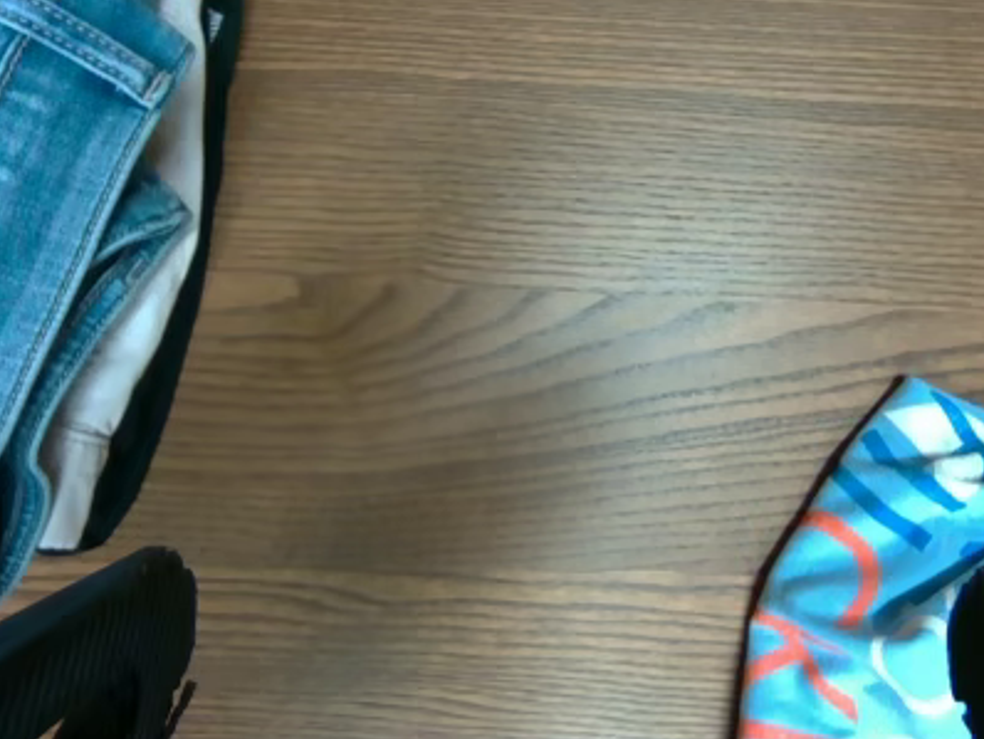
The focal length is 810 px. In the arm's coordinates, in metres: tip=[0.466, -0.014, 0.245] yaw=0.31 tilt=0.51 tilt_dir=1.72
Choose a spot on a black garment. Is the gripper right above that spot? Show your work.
Black garment: at (134, 443)
Going straight down, the gripper lands at: (522, 416)
Offset right in the picture ≈ -0.153 m
Offset up in the picture ≈ -0.009 m
Picture right, in the arm's axes = (cos(yaw), sin(yaw)) = (cos(0.31), sin(0.31)) = (0.952, 0.305)
Picture up, in the arm's axes = (-sin(yaw), cos(yaw)) = (-0.305, 0.952)
Move = offset right × picture right + offset up × picture up = -0.153 × (0.952, 0.305) + (-0.009) × (-0.305, 0.952) = (-0.143, -0.055) m
New position = tip + move = (0.466, -0.014) + (-0.143, -0.055) = (0.323, -0.069) m
Distance to move = √((-0.143)² + (-0.055)²) = 0.153 m
Lined up (within 0.02 m)? 0.153 ≥ 0.02, so no
